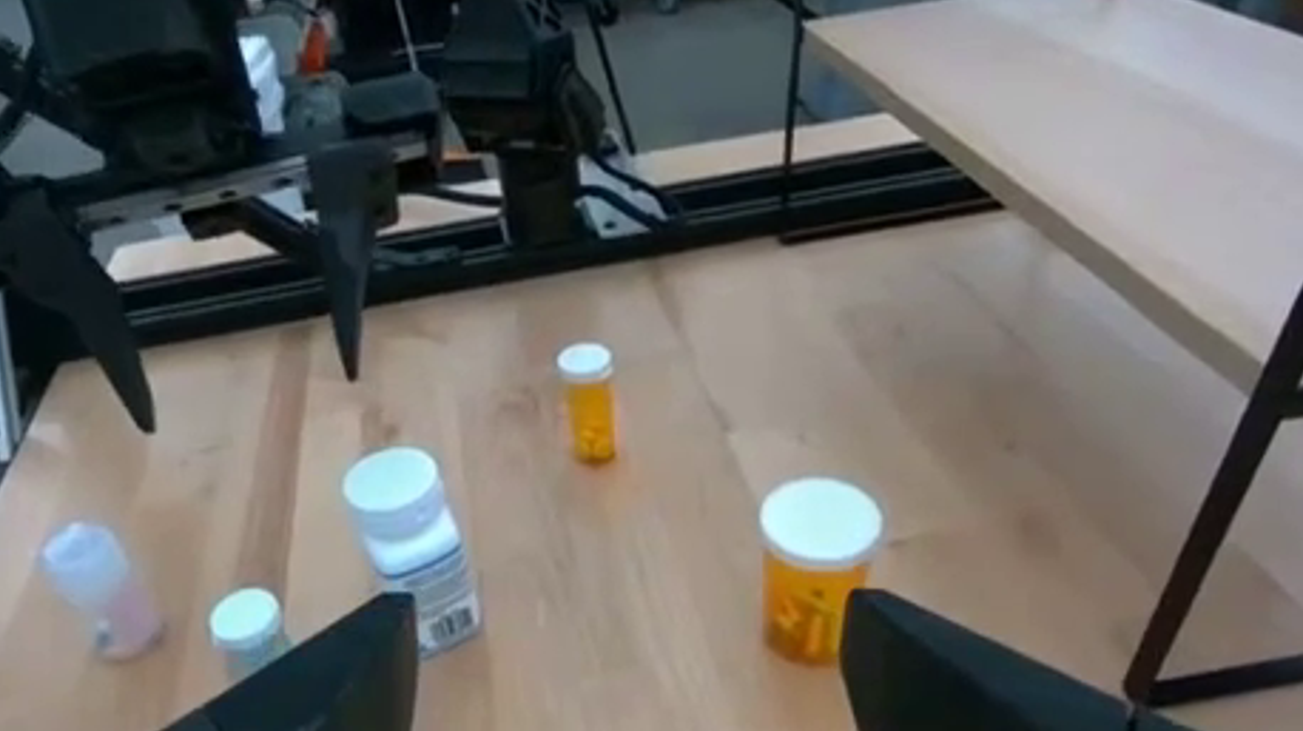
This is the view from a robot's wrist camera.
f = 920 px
Is it wrong to say that the white bottle located at (x=405, y=521) sits left of the cap located at (x=823, y=516) from the camera's point of view?
A) no
B) yes
A
If someone at the camera is told to take the rightmost of the two, which do they pick, the white bottle located at (x=405, y=521) or the cap located at (x=823, y=516)?
A) the white bottle
B) the cap
B
